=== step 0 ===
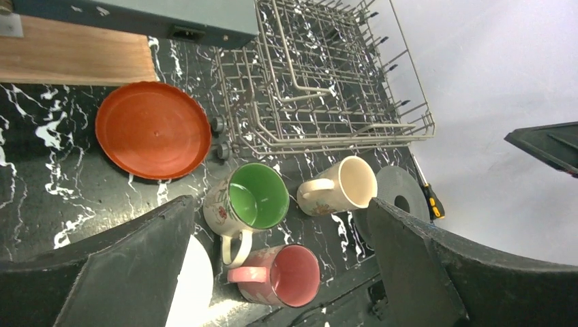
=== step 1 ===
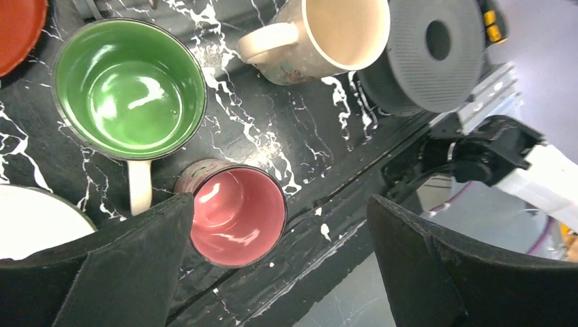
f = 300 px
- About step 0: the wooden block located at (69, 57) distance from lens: 44.0 centimeters
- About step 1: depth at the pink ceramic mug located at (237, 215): 34.1 centimeters
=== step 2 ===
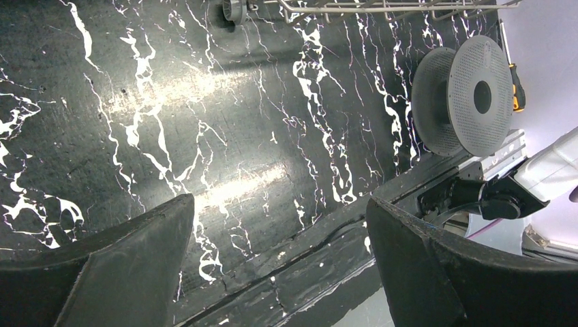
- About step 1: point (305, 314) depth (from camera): 41.6 centimeters
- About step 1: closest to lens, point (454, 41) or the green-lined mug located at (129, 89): the green-lined mug located at (129, 89)
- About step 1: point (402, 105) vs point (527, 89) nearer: point (402, 105)
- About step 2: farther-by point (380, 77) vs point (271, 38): 9.3 centimeters
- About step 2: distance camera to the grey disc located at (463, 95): 45.9 centimeters
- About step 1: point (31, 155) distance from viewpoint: 27.3 centimeters
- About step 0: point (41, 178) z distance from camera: 38.5 centimeters
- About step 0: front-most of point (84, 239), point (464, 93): point (84, 239)
